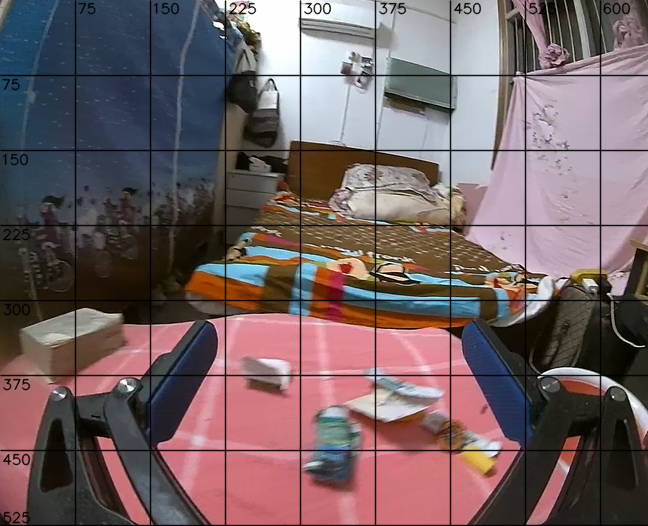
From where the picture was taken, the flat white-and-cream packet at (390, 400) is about 22 centimeters away.
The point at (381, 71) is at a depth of 227 centimeters.
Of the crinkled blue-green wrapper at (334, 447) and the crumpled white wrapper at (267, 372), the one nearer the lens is the crinkled blue-green wrapper.
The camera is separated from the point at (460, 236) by 179 centimeters.
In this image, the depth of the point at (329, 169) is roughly 247 centimeters.
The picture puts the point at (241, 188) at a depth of 213 centimeters.
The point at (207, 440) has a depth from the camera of 18 centimeters.
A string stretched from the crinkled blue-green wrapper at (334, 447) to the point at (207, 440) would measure 10 centimeters.
